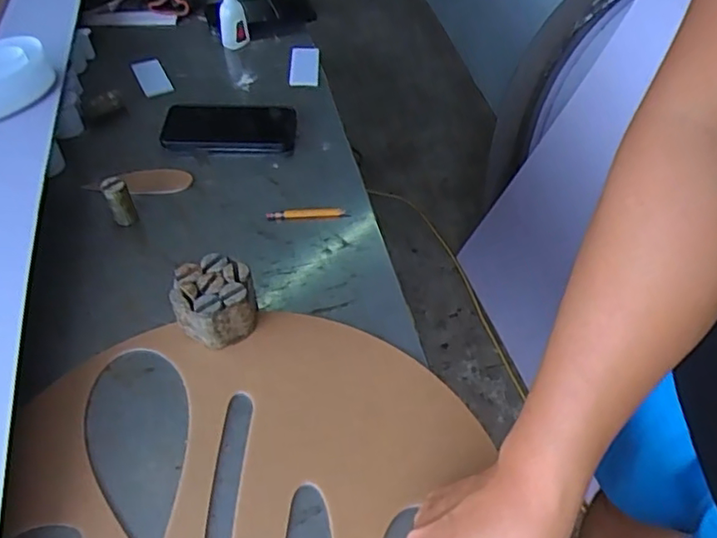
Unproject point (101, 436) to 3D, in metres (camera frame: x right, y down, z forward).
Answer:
(-0.215, 0.141, 0.502)

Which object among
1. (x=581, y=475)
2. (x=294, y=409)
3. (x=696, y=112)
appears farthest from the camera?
(x=294, y=409)

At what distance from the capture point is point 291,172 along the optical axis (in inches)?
28.11

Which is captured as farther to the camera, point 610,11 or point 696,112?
point 610,11

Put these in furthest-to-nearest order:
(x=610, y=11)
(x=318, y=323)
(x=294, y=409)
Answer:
1. (x=610, y=11)
2. (x=318, y=323)
3. (x=294, y=409)

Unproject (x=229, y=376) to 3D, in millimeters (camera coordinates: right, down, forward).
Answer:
(-115, 97, 537)

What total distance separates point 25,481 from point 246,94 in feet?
1.75

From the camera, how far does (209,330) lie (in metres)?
0.53

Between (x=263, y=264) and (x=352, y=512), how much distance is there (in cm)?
26.9

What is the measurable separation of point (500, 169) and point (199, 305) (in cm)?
123.8

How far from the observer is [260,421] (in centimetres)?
51.3

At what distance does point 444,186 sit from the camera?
1678mm

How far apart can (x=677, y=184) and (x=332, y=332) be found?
33.6cm

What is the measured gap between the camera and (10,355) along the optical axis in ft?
1.60

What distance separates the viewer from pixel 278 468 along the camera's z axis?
0.49 m

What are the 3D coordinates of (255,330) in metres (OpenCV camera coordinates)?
(-0.097, 0.058, 0.566)

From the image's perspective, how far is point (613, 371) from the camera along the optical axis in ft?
1.13

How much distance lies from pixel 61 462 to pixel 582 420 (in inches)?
15.72

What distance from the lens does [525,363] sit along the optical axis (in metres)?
1.38

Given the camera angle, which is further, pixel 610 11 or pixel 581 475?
pixel 610 11

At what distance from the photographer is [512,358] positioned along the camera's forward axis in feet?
4.59

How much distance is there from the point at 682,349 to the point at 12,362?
490 millimetres

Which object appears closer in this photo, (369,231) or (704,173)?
(704,173)
